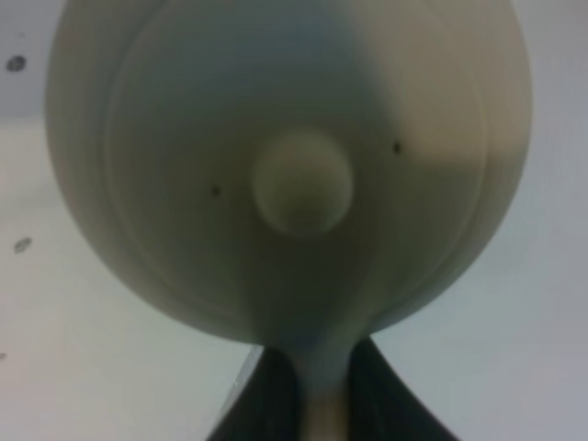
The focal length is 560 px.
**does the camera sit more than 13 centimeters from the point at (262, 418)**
No

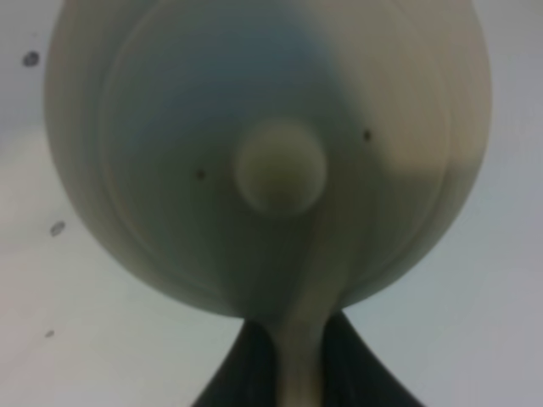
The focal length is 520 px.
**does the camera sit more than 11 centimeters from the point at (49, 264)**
Yes

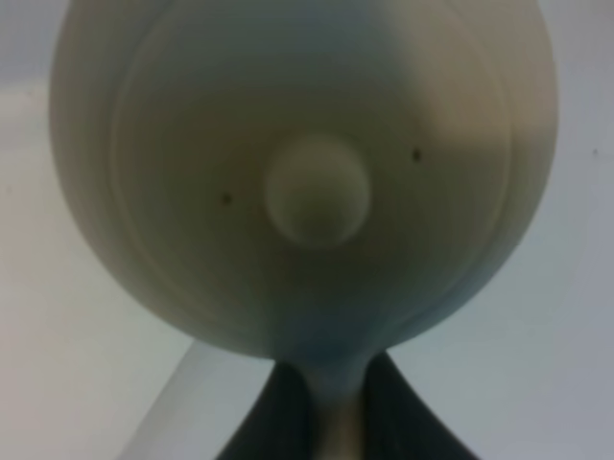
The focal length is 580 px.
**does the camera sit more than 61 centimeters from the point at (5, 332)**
No

